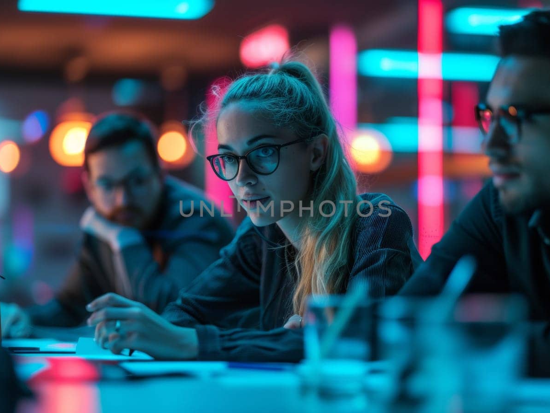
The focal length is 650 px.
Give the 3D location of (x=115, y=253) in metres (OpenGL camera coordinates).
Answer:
(-0.68, -0.20, -2.80)

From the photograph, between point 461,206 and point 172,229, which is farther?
point 461,206

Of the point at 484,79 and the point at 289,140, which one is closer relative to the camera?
the point at 289,140

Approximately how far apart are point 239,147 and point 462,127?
10.6 ft

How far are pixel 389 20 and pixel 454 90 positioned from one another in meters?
0.81

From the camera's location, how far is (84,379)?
39.9 inches

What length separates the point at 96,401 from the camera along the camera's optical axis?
85 cm

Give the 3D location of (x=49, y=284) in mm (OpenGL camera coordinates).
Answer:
(-2335, -805, -6790)

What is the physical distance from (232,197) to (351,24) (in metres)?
3.06

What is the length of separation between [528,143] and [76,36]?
16.8ft

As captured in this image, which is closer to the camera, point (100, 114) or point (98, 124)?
point (98, 124)

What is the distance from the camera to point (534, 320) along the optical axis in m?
1.40

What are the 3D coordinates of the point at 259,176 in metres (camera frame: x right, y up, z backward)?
(-0.04, 0.07, -1.60)

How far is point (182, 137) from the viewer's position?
6.50 meters

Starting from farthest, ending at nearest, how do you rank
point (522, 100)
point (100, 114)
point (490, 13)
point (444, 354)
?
point (100, 114) > point (490, 13) > point (522, 100) > point (444, 354)

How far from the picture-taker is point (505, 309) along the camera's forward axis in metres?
0.76

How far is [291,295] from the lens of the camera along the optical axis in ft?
5.56

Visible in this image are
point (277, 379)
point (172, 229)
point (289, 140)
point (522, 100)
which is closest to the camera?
point (277, 379)

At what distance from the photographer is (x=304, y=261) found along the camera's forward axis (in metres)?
1.64

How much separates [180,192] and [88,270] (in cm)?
56

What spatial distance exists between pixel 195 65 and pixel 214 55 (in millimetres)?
359

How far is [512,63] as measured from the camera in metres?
1.40

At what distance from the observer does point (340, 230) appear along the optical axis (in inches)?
63.4
